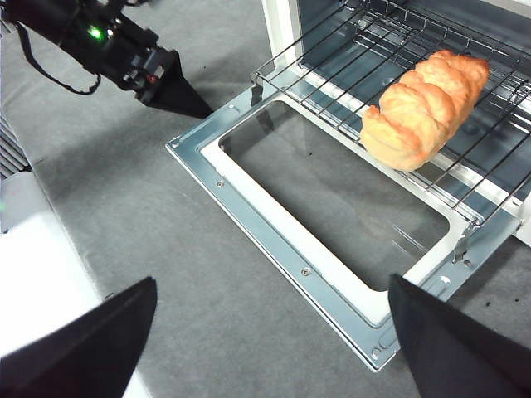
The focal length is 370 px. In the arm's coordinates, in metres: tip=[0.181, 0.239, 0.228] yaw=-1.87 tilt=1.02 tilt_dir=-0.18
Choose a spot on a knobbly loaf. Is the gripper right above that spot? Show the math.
Knobbly loaf: at (425, 103)
Where the gripper would land: (324, 394)
Gap right in the image ≈ 0.093 m
Gap up in the image ≈ 0.160 m
Image right, in the arm's axes = (cos(yaw), sin(yaw)) = (cos(-1.87), sin(-1.87)) = (-0.295, -0.956)
Image up, in the arm's axes = (-sin(yaw), cos(yaw)) = (0.956, -0.295)
Move = gap right * image right + gap up * image up = 0.093 * (-0.295, -0.956) + 0.160 * (0.956, -0.295) = (0.126, -0.136) m
Target = tip + move = (0.181, 0.239) + (0.126, -0.136) = (0.307, 0.103) m
Length of the move = sqrt(0.126^2 + (-0.136)^2) = 0.185 m
Lined up (within 0.02 m)? 0.185 >= 0.02, so no
